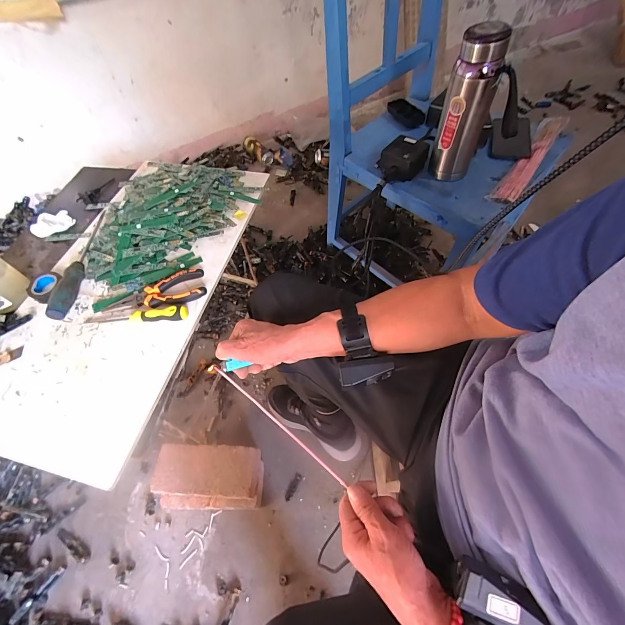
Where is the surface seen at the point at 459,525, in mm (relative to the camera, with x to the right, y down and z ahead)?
(142, 205, 304)

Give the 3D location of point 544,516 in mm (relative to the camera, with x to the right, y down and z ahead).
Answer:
(179, 157, 243)

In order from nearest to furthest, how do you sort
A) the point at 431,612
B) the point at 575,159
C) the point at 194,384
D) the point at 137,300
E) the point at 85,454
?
1. the point at 575,159
2. the point at 431,612
3. the point at 85,454
4. the point at 137,300
5. the point at 194,384

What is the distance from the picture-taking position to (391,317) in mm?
381

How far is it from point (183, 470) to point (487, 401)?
0.635 m

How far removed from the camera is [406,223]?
1.055 m

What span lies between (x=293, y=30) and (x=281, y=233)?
1.984ft

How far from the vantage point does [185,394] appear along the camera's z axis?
86.9 centimetres

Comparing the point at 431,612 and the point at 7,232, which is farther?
the point at 7,232

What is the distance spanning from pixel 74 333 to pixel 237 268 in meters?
0.588

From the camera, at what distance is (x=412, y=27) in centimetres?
100.0

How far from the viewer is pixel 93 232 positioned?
1.889 feet

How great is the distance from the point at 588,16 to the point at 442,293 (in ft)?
5.590

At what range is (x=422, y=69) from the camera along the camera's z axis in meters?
0.699

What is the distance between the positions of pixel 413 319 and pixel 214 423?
64.8 cm

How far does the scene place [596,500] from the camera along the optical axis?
223 mm

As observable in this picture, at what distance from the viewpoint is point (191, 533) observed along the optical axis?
2.292 feet

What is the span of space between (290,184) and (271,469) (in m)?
0.971

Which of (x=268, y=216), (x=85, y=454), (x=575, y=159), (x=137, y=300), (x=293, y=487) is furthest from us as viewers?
(x=268, y=216)

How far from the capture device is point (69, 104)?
38.90 inches

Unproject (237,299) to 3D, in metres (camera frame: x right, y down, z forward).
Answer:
(-0.235, -0.041, 0.993)

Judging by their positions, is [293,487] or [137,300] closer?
[137,300]

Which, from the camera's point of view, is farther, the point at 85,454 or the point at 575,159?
the point at 85,454
